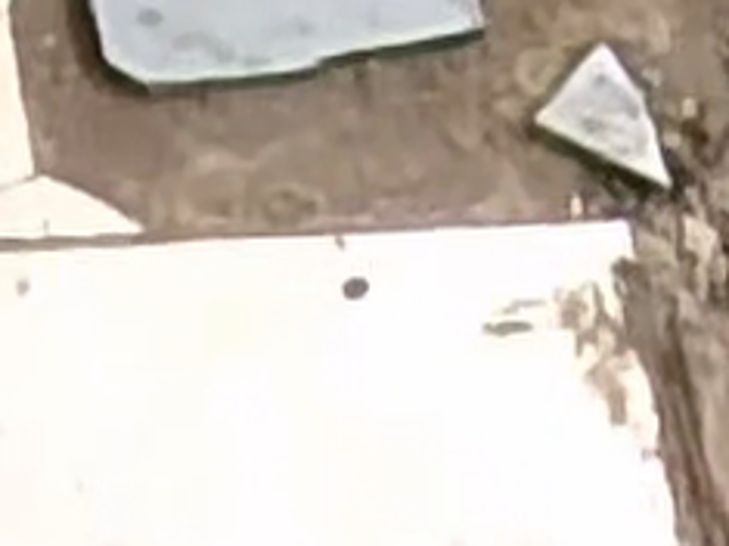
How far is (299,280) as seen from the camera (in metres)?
1.028

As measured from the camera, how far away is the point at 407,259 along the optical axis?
103.9 centimetres

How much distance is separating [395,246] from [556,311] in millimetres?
79

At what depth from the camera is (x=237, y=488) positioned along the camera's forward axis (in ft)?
3.134

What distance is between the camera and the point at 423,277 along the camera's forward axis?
1.032m

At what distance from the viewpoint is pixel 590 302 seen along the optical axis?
1.031m

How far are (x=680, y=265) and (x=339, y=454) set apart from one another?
7.50 inches

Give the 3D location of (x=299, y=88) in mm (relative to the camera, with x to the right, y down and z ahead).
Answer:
(-32, -89, 1101)

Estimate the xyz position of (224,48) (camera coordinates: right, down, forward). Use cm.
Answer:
(-6.8, -10.9, 110.5)

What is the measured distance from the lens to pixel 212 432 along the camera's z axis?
0.967 meters

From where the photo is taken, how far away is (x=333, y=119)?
42.87 inches

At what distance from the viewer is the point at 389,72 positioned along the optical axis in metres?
1.106

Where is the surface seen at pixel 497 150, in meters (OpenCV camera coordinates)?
(0.063, -0.058, 1.082)

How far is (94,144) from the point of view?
3.525 feet
